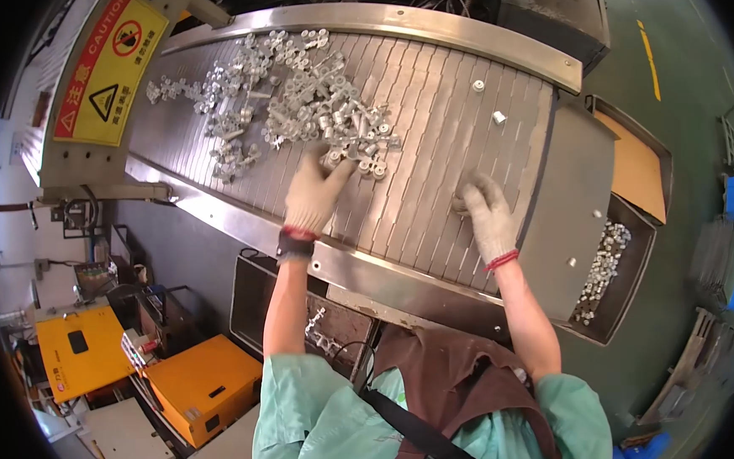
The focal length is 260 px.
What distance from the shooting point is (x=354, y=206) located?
1.809 ft

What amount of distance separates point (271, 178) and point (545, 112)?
65.6 centimetres

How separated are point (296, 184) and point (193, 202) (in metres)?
0.511

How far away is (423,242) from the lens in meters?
0.509

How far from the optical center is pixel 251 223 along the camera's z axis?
600 millimetres

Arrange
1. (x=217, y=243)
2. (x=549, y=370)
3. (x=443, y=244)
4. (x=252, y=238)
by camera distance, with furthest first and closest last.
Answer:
(x=217, y=243) → (x=252, y=238) → (x=443, y=244) → (x=549, y=370)

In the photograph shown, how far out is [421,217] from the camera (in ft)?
1.668

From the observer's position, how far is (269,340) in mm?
352

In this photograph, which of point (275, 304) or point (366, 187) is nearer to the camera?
point (275, 304)

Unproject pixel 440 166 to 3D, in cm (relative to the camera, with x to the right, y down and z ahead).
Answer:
(14.6, -12.6, 49.2)

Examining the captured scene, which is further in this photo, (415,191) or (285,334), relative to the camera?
(415,191)

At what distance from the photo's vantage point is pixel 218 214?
25.14 inches

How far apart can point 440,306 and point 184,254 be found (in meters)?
2.657

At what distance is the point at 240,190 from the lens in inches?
24.86

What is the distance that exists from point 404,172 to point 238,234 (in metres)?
0.441

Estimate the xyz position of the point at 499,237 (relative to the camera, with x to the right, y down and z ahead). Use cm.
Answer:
(21.2, 1.3, 37.5)

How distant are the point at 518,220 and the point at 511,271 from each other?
14.7cm

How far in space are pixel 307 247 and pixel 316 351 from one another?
26.23 inches

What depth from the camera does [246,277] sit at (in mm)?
792

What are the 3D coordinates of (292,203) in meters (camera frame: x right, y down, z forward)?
(-0.121, -0.041, 0.408)

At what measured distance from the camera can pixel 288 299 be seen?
37.3 centimetres

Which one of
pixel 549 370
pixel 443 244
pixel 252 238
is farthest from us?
pixel 252 238

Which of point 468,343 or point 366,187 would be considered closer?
point 468,343
